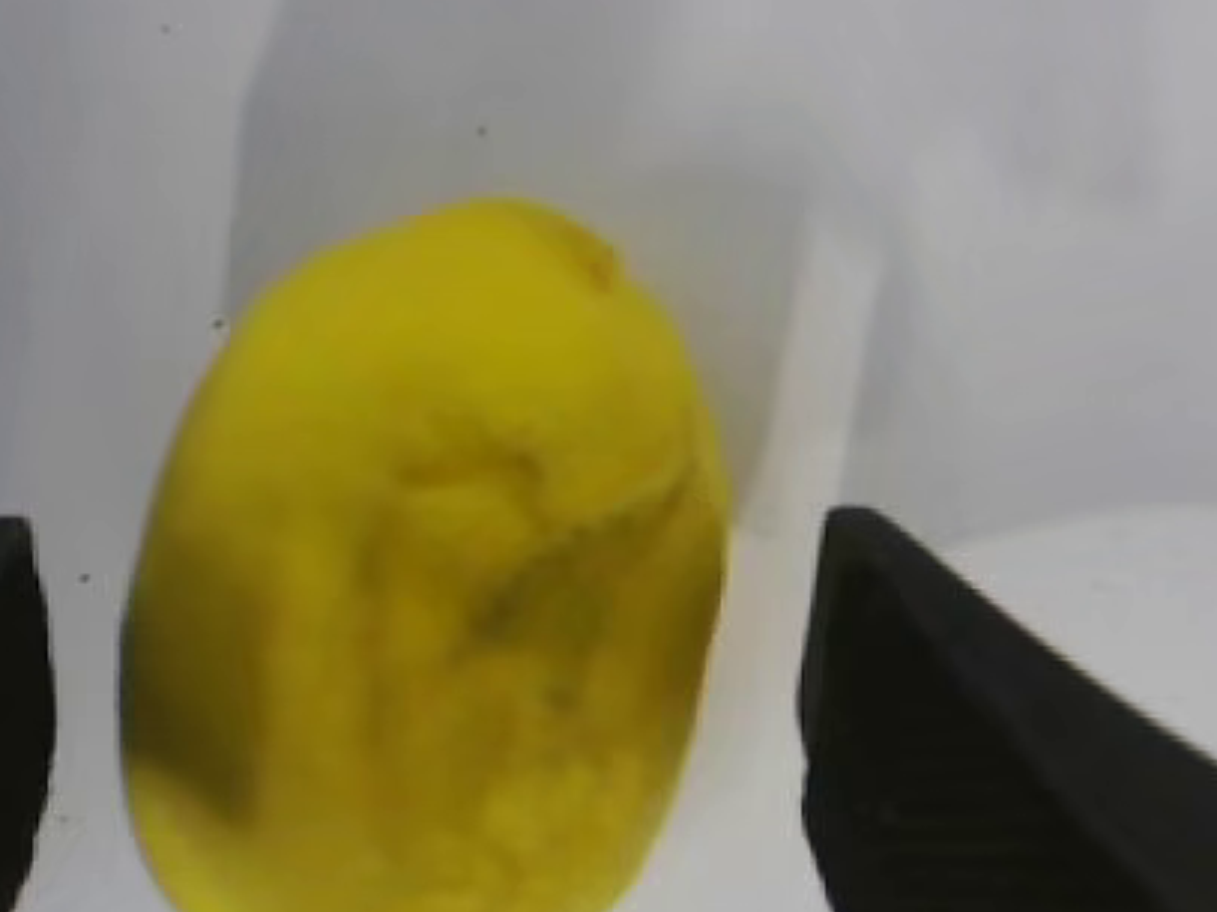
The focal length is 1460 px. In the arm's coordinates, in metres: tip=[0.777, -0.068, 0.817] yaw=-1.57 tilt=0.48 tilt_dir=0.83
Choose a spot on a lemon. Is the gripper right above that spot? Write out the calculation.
Lemon: at (423, 599)
Going straight down, the gripper lands at: (414, 612)
Gap right in the image: about 0.004 m
Gap up in the image: about 0.003 m
Image right, in the arm's axes = (cos(yaw), sin(yaw)) = (cos(-1.57), sin(-1.57)) = (0.001, -1.000)
Image up, in the arm's axes = (-sin(yaw), cos(yaw)) = (1.000, 0.001)
Move = gap right * image right + gap up * image up = 0.004 * (0.001, -1.000) + 0.003 * (1.000, 0.001) = (0.003, -0.004) m
New position = tip + move = (0.777, -0.068) + (0.003, -0.004) = (0.780, -0.072) m
Distance to move = sqrt(0.003^2 + (-0.004)^2) = 0.005 m
Lined up (within 0.02 m)? 0.005 < 0.02, so yes
